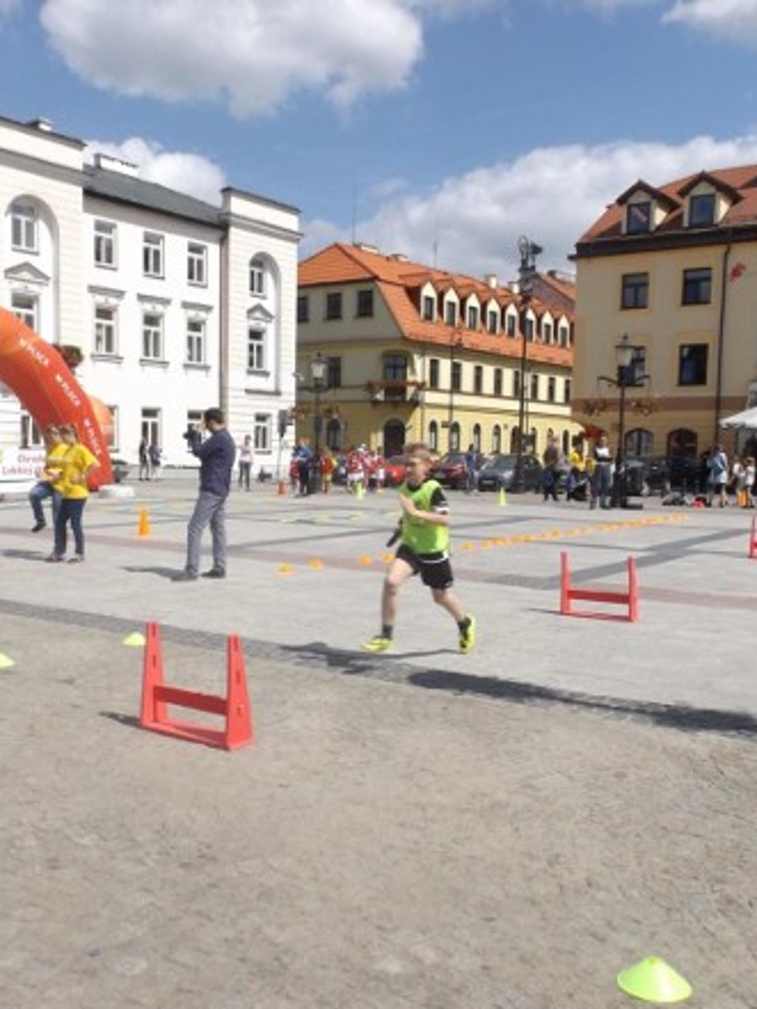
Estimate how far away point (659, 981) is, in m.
3.160
